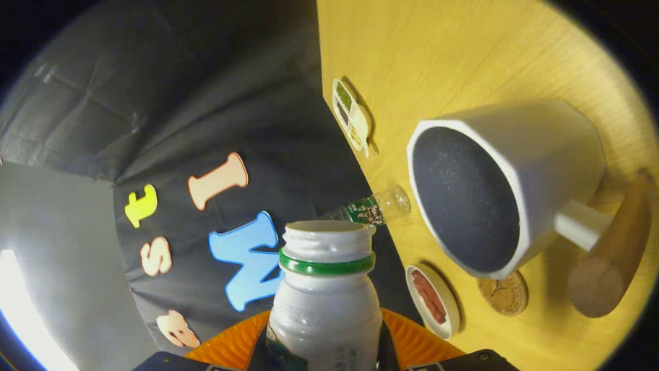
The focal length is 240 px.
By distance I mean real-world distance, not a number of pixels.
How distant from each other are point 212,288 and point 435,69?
3.289ft

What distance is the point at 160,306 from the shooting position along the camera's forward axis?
771 mm

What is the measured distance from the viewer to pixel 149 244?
2.902 feet

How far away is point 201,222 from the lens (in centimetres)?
87.0

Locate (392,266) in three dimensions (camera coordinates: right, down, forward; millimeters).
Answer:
(211, 300, 717)

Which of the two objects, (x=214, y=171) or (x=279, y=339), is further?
(x=214, y=171)

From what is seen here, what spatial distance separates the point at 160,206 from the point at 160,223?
0.097m

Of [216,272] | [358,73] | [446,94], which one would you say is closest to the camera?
[446,94]

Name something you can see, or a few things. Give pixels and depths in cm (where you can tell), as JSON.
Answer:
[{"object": "wooden cylinder", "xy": [610, 259]}, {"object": "white packet", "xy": [351, 114]}, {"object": "small round brown coaster", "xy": [504, 296], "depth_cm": 18.4}, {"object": "small white dish", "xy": [434, 301]}, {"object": "wooden table", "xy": [437, 27]}, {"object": "white juice bottle", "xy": [324, 324], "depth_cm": 8.0}]

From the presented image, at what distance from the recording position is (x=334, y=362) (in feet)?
0.240

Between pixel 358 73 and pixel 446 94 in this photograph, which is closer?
pixel 446 94

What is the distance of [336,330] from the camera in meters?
0.079

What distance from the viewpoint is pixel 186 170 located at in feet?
3.162

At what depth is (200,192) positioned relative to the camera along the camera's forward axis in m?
0.912

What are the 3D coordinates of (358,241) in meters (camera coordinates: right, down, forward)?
(0.012, 0.026, 0.092)

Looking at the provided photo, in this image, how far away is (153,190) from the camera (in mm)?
972

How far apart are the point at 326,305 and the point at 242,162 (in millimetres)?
932

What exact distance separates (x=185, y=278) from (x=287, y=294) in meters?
1.002
